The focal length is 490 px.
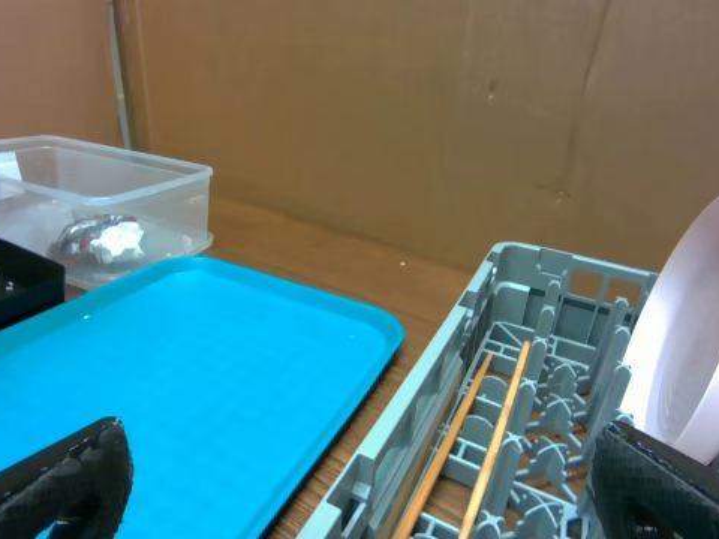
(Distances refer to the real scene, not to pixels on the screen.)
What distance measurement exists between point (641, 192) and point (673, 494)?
1.760 feet

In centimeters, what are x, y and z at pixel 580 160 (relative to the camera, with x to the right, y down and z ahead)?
(25.0, -12.3, 54.7)

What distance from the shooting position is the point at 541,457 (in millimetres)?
326

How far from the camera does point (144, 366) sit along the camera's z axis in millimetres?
410

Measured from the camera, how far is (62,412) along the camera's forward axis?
0.351m

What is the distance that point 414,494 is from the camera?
0.289 metres

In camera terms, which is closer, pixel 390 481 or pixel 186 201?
pixel 390 481

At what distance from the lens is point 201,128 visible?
0.855m

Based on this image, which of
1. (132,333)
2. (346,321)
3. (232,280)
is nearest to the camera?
(132,333)

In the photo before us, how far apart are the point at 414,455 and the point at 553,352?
0.243 m

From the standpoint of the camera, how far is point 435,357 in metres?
0.281

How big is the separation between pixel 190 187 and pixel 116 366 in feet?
0.811

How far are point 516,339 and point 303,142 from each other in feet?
1.471

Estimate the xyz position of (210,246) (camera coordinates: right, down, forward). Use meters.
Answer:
(-0.202, -0.032, 0.659)

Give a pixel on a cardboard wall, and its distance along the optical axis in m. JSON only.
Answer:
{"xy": [486, 104], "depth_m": 0.581}

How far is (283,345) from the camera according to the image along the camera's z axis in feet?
1.499

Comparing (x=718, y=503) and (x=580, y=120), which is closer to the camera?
(x=718, y=503)

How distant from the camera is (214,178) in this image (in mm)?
875
